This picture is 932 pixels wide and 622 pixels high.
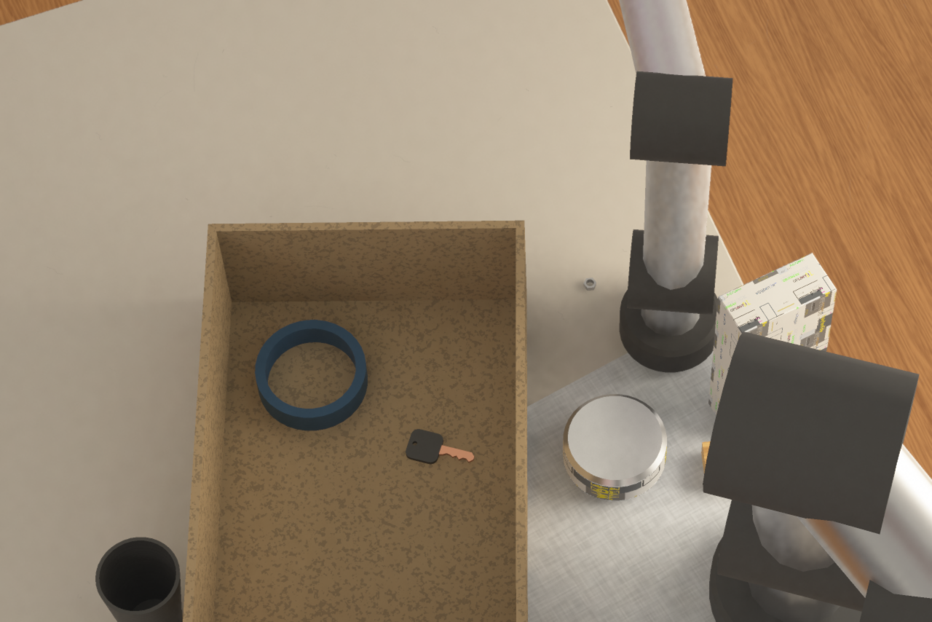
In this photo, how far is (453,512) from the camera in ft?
7.42

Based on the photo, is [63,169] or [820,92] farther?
[820,92]

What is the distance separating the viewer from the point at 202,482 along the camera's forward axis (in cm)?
216.0

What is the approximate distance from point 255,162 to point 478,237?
26.9cm

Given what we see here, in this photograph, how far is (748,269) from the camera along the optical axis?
10.907 feet

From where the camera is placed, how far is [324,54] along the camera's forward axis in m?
2.50

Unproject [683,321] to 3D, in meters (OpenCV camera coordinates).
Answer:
(0.179, 0.009, 2.282)

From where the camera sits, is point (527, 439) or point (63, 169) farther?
point (63, 169)

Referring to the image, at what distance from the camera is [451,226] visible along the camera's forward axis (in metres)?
2.26

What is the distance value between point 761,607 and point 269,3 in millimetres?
748

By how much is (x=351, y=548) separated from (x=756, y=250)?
120.5cm

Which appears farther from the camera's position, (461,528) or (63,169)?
(63,169)

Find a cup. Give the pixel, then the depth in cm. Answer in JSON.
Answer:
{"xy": [140, 581], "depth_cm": 220.8}

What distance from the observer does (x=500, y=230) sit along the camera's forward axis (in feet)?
7.42

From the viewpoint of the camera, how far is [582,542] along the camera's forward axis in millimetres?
2248

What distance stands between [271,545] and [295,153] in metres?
0.38

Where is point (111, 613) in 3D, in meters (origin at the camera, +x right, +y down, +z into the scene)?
(-0.278, 0.237, 2.167)

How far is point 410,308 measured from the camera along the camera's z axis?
7.738 ft
